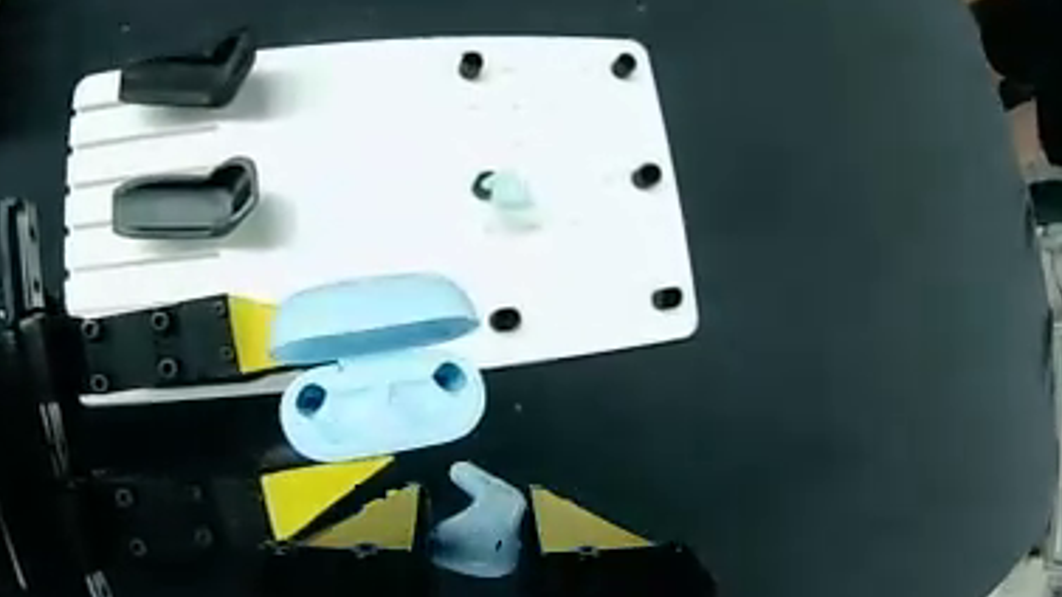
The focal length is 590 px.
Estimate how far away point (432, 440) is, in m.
0.139
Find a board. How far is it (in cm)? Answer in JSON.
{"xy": [387, 139], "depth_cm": 26.4}
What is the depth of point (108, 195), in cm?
23.5
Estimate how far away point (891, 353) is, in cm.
31.7
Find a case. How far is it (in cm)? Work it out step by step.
Position in the image: (378, 367)
Endpoints: (295, 377), (462, 355)
Size in pixels = sqrt((462 - 295)^2 + (377 - 355)^2) = 168 px
True size: about 4.1 cm
Distance from the camera = focal length * true size / size in pixels = 590 * 4.1 / 168 = 14.4 cm
